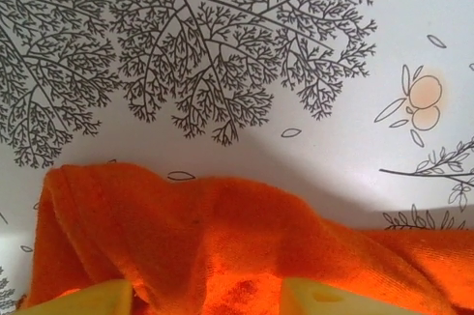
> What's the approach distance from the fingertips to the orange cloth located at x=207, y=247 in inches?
Estimated 0.2 inches.
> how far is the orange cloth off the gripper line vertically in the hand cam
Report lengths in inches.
That's 0.4 inches up, gripper frame.
